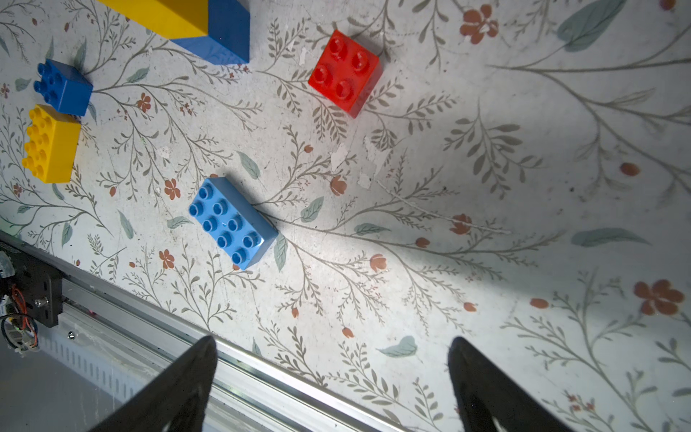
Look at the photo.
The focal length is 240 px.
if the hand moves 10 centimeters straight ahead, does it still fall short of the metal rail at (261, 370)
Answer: Nope.
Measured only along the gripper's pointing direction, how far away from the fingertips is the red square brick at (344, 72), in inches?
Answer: Around 3.8 inches to go.
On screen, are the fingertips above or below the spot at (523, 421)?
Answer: The fingertips appear above the spot at (523, 421) in the image.
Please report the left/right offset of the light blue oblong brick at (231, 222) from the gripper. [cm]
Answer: It's 7.6 centimeters left.
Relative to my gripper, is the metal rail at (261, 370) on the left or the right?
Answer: For the metal rail at (261, 370), it's left.
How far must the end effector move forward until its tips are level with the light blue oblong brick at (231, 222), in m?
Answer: Around 0.090 meters to go.
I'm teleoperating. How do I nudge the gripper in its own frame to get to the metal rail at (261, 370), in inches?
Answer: Move 2.6 inches left, 4.8 inches down and 2.7 inches forward.
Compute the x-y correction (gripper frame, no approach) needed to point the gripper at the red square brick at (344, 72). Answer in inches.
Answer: It's 0.2 inches right and 3.6 inches up.
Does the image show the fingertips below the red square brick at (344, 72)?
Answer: Yep.
